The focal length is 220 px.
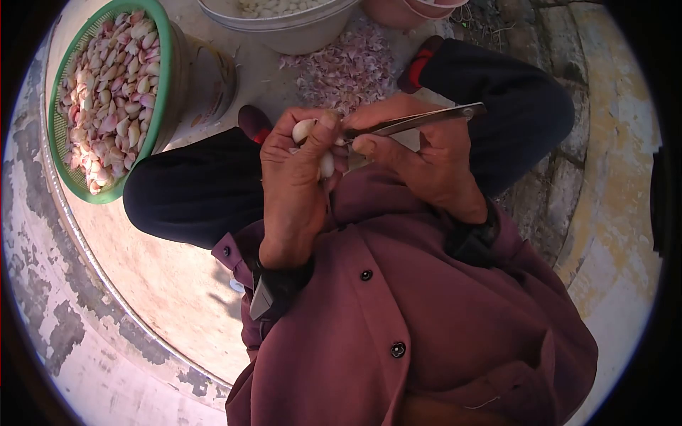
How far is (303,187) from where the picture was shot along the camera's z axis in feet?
0.564

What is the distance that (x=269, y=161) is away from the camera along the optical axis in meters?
0.186

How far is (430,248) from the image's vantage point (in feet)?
0.670

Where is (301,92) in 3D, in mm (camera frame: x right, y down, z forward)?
(-100, -322, 576)

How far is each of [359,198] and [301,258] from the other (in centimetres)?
12.7

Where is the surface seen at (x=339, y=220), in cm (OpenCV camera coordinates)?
(0.6, 2.4, 30.0)

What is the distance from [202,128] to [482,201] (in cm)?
74.7

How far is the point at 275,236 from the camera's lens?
0.188 m

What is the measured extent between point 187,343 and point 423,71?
2304mm

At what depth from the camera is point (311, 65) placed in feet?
1.751

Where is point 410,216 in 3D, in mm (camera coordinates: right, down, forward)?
(91, 17, 254)

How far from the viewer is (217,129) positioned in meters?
0.607

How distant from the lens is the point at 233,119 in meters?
0.576

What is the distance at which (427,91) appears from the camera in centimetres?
58.3

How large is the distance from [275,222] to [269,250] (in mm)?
34

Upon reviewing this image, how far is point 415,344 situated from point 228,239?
23.4 cm

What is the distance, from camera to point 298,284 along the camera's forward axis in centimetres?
21.9
